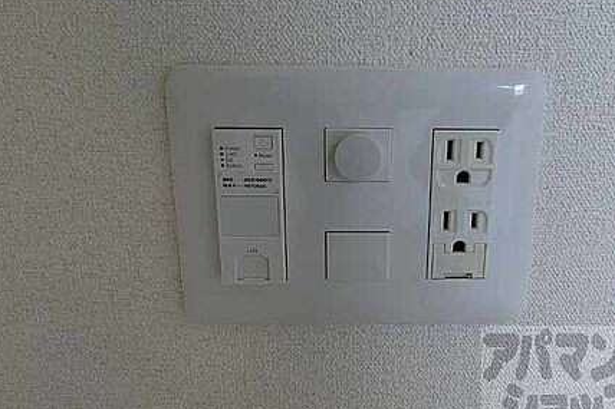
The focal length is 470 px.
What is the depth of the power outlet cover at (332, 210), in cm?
20.8
